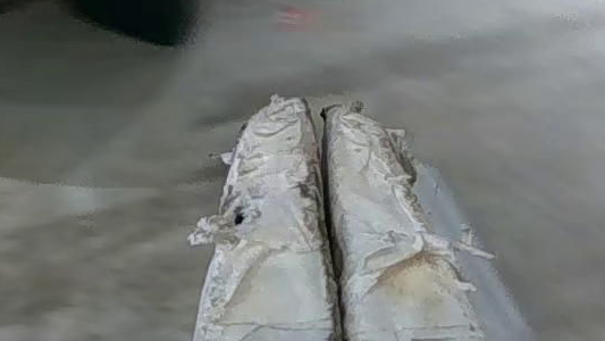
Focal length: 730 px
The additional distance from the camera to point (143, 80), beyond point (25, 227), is 7.4 inches.
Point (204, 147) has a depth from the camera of 39.2 inches.
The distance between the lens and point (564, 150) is 39.0 inches.
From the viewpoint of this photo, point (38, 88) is 42.7 inches away.
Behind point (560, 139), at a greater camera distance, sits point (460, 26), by 6.7 inches.
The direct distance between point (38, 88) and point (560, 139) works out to 29.8 inches.
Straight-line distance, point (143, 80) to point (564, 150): 23.9 inches.
